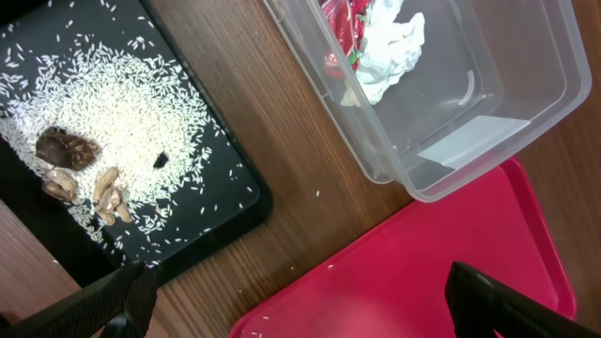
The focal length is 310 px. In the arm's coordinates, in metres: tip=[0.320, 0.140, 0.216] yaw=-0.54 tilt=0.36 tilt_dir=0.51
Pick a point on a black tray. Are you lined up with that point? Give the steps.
Black tray: pixel (209, 230)
Where the gripper would land: (259, 171)
Gap right in the image ≈ -0.052 m
Gap up in the image ≈ -0.061 m
Image right, in the arm's axes = (cos(yaw), sin(yaw)) = (cos(-0.54), sin(-0.54)) = (0.858, -0.514)
Image up, in the arm's axes = (-sin(yaw), cos(yaw)) = (0.514, 0.858)
Move = gap right × image right + gap up × image up = -0.052 × (0.858, -0.514) + (-0.061) × (0.514, 0.858) = (-0.076, -0.026) m
Goal = tip + move = (0.320, 0.140) + (-0.076, -0.026) = (0.244, 0.114) m
Length of the move = √((-0.076)² + (-0.026)²) = 0.080 m
Lined up (within 0.02 m)? 0.080 ≥ 0.02, so no
